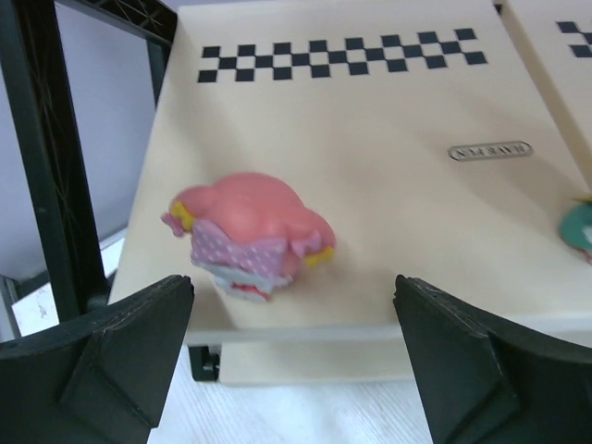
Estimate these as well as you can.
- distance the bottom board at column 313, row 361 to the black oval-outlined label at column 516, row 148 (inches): 9.6
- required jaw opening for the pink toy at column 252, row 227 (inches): 1.6
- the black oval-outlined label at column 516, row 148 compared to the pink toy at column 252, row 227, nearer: pink toy
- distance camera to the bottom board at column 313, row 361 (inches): 13.3
